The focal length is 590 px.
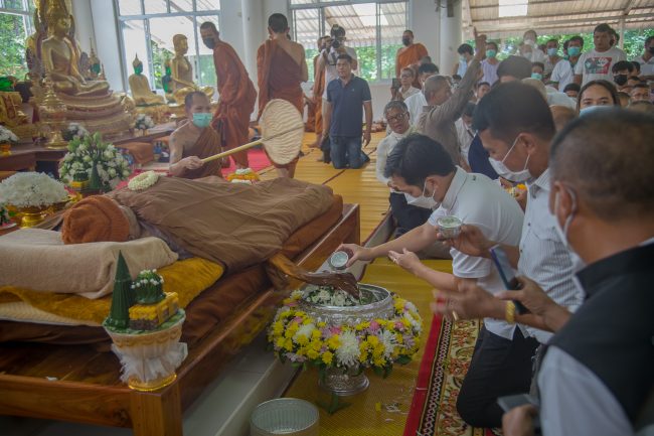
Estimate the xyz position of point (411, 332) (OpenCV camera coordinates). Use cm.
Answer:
(34, 46, 238)

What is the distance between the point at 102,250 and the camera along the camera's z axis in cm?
202

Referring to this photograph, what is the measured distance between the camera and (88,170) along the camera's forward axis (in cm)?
372

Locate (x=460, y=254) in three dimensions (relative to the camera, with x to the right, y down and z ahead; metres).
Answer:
(0.47, 0.13, 2.09)

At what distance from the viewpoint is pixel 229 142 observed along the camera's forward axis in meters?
6.59

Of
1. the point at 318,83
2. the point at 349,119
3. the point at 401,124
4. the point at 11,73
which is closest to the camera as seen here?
the point at 401,124

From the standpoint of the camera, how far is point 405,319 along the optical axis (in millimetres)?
2424

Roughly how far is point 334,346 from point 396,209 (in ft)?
7.62

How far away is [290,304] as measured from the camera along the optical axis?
8.45 ft

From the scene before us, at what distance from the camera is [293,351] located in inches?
90.1

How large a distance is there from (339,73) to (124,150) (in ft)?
9.16

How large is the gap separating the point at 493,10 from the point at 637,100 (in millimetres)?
11510

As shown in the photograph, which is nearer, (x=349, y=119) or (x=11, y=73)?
(x=349, y=119)

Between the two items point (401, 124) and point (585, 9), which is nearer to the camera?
point (401, 124)

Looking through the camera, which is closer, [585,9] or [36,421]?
[36,421]

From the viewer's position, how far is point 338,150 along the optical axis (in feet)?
23.2

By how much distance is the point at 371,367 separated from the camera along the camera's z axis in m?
2.32

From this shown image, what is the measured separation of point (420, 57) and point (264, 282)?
7200 mm

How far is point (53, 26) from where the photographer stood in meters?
7.69

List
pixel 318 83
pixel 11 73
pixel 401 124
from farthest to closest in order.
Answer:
1. pixel 11 73
2. pixel 318 83
3. pixel 401 124

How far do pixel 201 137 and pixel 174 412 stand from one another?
2703mm

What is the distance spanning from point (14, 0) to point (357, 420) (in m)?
13.3

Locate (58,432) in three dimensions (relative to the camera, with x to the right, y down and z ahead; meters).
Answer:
(-0.92, 0.74, 2.03)
